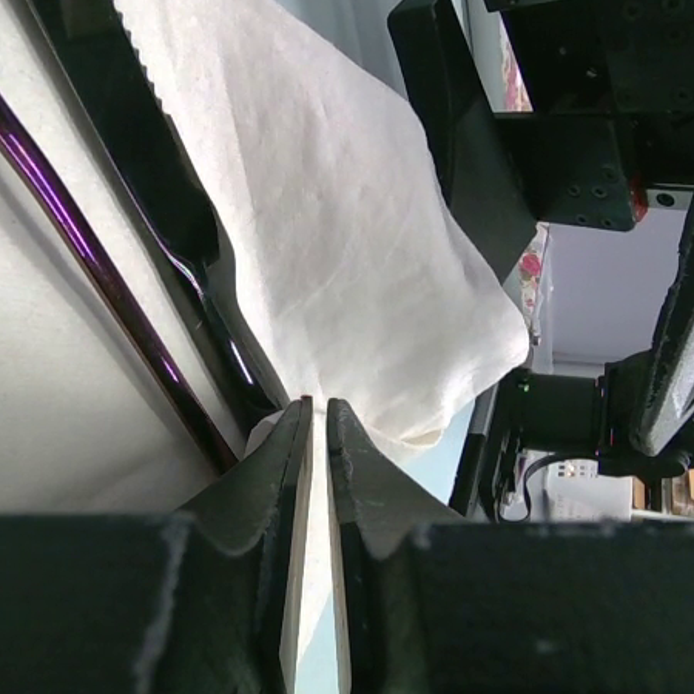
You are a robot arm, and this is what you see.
What is the separation between the fingertips and the dark-handled spoon at pixel <76, 252>?
(A) 49 millimeters (B) 34 millimeters (C) 73 millimeters
(C)
Are my fingertips within 33 millimeters of the napkin at pixel <330, 213>?
(A) Yes (B) No
(B)
is the black knife at pixel <153, 182> more right than the gripper fingers
(A) Yes (B) No
(B)
How far forward must the end effector still travel before its fingertips draw even with the black knife at pixel <153, 182> (millimeters)?
10 millimeters
